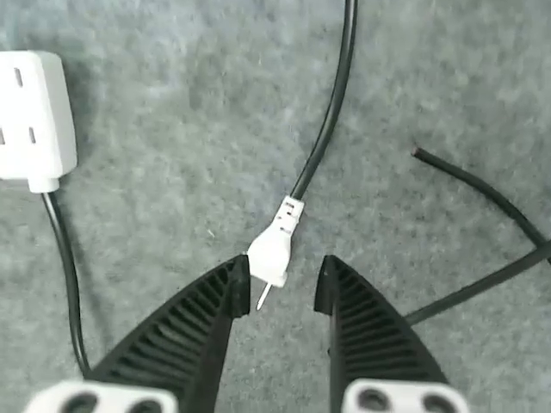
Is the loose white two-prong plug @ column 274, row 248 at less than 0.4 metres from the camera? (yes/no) yes
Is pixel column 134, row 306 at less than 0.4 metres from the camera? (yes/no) yes
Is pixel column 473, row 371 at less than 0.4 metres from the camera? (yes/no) yes
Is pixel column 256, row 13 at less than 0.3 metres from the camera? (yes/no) yes
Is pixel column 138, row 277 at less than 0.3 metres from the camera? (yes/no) yes
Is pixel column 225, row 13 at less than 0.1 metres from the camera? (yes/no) no
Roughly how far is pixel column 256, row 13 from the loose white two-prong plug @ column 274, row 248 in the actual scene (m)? 0.103
